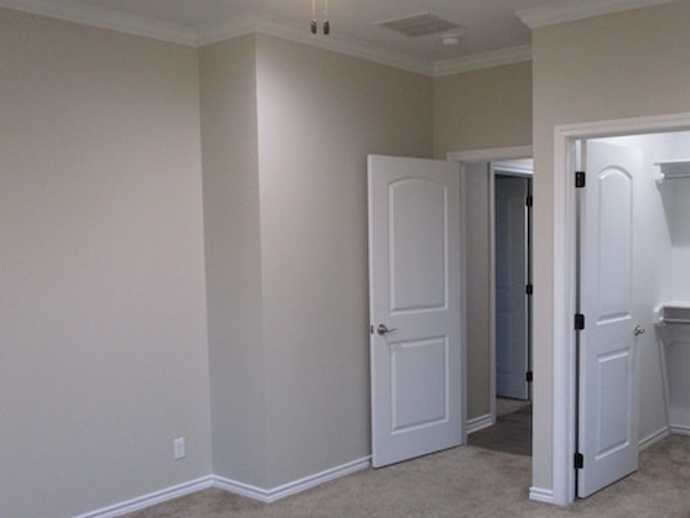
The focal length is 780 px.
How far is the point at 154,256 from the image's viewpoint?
4.25 meters

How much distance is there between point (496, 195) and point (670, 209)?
5.67 ft

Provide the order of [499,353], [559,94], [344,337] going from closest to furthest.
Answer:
1. [559,94]
2. [344,337]
3. [499,353]

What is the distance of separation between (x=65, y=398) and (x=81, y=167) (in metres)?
1.13

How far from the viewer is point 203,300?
4.49m

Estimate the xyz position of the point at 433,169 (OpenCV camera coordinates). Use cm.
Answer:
(56, -57, 498)

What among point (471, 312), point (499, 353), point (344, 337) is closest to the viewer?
point (344, 337)

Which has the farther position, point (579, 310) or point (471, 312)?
point (471, 312)

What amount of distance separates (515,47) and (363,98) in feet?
3.19

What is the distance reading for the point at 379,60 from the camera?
4.83m

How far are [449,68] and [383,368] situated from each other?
2.00 meters

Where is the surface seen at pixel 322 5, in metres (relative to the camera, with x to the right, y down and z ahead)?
(-0.11, -1.24, 3.93)

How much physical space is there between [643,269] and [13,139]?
3507 mm

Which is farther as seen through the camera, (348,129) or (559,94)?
(348,129)

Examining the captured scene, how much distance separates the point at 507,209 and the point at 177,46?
11.0ft

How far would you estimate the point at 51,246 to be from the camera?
151 inches

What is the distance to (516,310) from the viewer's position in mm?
6730

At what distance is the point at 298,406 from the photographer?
14.5 ft

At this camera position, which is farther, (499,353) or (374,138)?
(499,353)

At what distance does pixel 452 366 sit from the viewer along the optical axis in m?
5.13

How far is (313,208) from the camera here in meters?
4.45

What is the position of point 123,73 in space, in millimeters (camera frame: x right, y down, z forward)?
(-1128, -942, 4130)

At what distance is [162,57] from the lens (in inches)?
170
